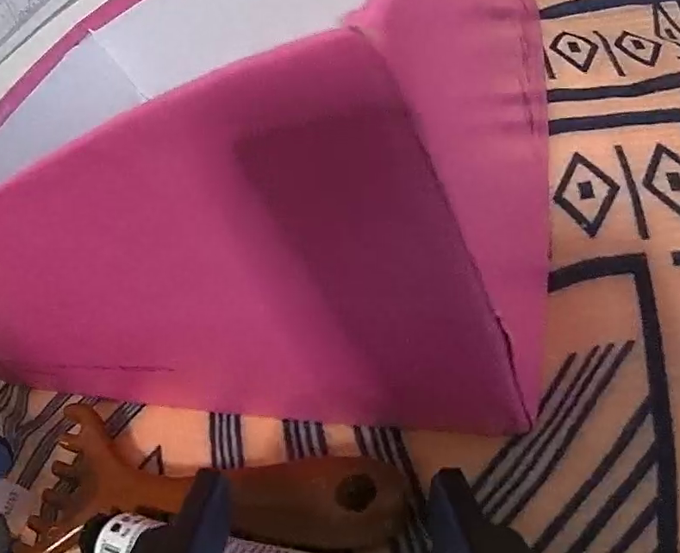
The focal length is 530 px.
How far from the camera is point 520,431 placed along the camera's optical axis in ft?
0.394

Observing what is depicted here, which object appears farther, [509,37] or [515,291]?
[509,37]

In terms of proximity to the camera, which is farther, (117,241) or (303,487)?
(303,487)

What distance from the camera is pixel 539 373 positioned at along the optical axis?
125 millimetres

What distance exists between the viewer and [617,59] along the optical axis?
207 mm

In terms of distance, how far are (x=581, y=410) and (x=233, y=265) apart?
89 mm

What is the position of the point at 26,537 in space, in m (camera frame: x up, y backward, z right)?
(-0.100, -0.167, -0.127)

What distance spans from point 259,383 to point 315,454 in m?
0.028

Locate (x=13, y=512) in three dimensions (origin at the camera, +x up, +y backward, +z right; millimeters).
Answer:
(-95, -177, -139)

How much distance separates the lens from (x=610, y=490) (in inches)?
3.99

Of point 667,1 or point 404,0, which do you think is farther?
point 667,1

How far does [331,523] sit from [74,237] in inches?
3.35

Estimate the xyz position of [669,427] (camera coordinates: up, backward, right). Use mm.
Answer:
(-33, -104, 78)

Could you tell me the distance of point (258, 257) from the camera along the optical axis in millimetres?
89

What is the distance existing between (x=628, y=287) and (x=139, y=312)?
0.426 ft

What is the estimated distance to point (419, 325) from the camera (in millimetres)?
93

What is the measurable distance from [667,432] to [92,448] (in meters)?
0.184

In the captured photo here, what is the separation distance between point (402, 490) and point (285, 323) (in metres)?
0.047

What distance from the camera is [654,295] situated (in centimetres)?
12.9

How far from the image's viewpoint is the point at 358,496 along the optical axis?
0.119 m

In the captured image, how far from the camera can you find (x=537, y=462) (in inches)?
4.52

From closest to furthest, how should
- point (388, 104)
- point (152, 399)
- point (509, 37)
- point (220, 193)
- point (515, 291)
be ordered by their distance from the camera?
point (388, 104) → point (220, 193) → point (515, 291) → point (509, 37) → point (152, 399)

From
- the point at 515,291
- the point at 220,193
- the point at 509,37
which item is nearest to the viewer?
the point at 220,193
